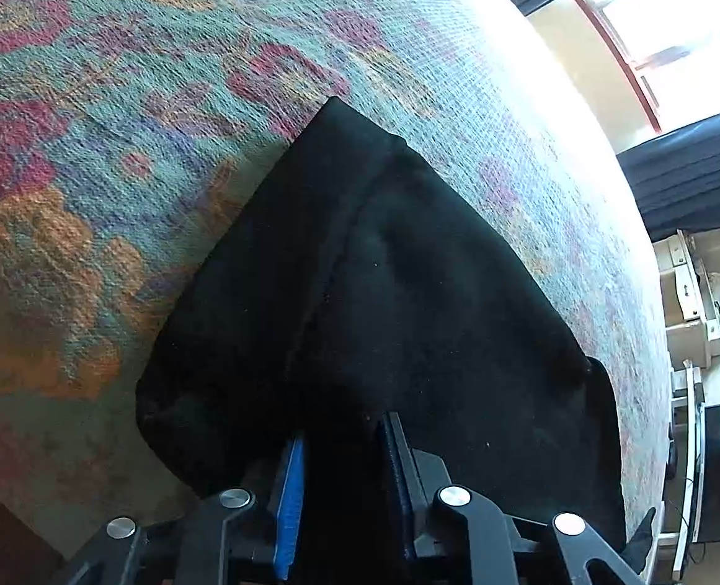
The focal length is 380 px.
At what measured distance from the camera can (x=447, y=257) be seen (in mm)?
193

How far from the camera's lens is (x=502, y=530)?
0.061m

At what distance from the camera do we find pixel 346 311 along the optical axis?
14.6 cm

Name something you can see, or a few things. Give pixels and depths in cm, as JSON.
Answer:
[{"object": "floral bedspread", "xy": [51, 175], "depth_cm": 10.0}]

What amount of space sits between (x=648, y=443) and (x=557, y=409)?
1.843 ft

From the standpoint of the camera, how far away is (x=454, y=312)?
19.1 cm

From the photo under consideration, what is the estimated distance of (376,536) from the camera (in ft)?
0.426

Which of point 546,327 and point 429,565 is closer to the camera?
point 429,565

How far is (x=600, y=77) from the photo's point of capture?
2.202 m

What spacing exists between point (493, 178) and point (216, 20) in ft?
0.832

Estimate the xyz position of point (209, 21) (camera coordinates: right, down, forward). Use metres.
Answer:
(-0.082, -0.158, 0.164)

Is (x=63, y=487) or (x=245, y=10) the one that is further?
(x=245, y=10)

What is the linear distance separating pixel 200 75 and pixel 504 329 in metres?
0.216

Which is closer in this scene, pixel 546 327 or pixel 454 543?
pixel 454 543

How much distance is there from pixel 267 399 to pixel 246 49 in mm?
187

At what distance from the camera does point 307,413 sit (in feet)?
0.417

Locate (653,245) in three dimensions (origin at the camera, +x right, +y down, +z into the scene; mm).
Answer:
(2444, -460, 2464)

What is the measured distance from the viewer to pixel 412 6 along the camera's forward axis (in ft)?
1.191
